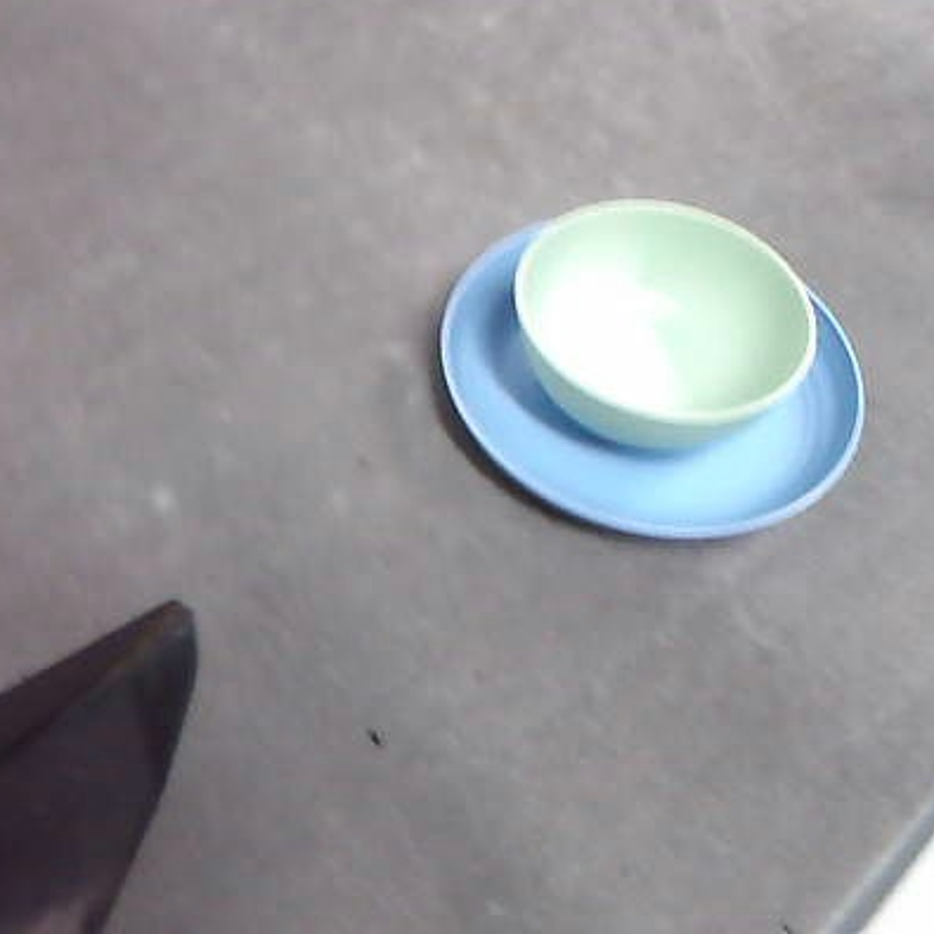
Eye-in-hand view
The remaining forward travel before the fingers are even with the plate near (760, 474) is 13.1 inches.
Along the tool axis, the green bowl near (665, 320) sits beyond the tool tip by 16.3 inches.
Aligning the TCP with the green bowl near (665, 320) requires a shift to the right.
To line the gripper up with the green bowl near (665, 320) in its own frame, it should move 1.3 inches right and 3.8 inches down.
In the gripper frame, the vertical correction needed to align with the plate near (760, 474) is 5.6 inches down.
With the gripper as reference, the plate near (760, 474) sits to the right.
